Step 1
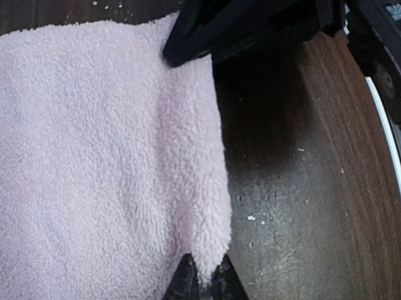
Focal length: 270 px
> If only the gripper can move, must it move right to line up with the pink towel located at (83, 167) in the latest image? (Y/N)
N
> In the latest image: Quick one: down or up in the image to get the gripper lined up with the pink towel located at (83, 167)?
Up
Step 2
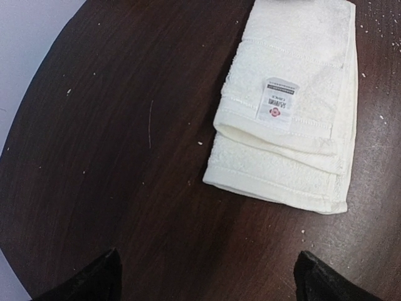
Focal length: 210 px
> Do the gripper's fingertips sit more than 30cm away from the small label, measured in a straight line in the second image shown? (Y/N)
N
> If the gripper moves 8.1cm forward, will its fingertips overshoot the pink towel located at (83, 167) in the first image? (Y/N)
Y
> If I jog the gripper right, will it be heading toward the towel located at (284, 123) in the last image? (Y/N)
Y
